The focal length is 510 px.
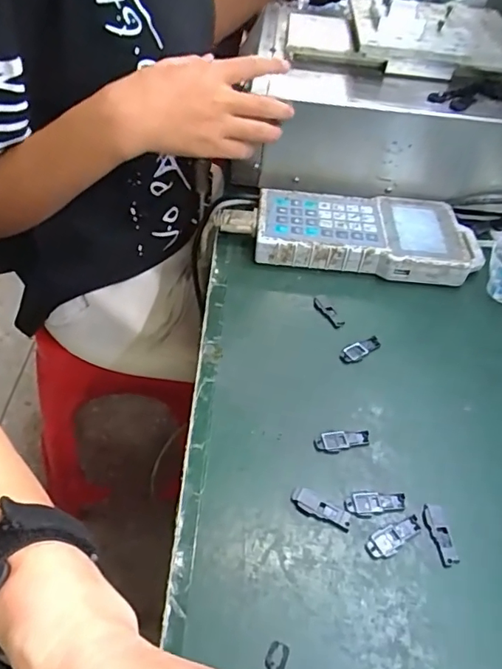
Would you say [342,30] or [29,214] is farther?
[342,30]

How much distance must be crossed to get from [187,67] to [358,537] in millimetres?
392

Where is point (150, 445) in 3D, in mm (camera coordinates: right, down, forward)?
(-219, 243, 1115)

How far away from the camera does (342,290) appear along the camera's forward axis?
47.7 cm

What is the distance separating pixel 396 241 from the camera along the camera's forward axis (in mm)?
490

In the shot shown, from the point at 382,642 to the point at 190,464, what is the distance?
0.153 m

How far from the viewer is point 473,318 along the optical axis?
1.559 ft

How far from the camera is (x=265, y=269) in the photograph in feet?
1.603

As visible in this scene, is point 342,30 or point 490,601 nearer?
point 490,601

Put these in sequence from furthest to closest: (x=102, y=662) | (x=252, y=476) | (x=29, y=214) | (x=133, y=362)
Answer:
(x=133, y=362)
(x=29, y=214)
(x=252, y=476)
(x=102, y=662)

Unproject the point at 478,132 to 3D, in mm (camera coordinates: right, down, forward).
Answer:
(226, -201, 508)

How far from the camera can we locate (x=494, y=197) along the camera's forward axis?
1.784 ft

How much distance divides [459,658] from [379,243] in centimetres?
33.3

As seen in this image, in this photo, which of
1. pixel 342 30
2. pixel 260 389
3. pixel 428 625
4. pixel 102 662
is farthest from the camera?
pixel 342 30

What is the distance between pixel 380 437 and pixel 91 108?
349mm

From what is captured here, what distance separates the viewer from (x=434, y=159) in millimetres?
525

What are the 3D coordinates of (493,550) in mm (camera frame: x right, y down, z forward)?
(152, 135, 319)

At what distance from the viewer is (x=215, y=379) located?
394mm

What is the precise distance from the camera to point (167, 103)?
0.417 meters

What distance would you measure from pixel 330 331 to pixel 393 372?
64 mm

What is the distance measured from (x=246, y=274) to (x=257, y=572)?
0.269 m

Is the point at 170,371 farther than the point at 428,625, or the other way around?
the point at 170,371

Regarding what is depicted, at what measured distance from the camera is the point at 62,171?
1.482 ft
